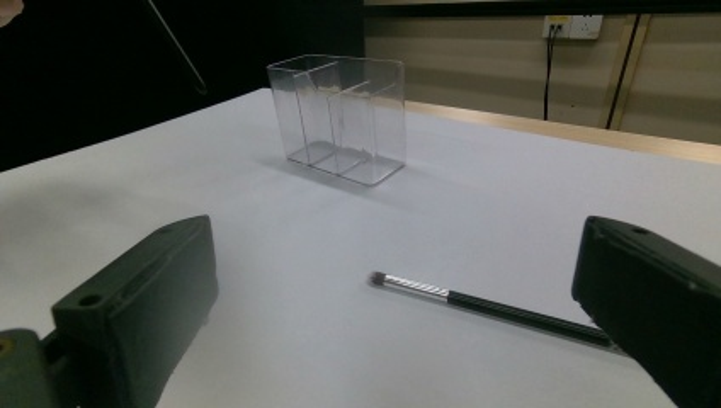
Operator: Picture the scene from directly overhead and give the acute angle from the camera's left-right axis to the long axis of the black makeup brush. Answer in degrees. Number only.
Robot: 28
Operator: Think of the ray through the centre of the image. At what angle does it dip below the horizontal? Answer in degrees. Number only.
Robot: 32
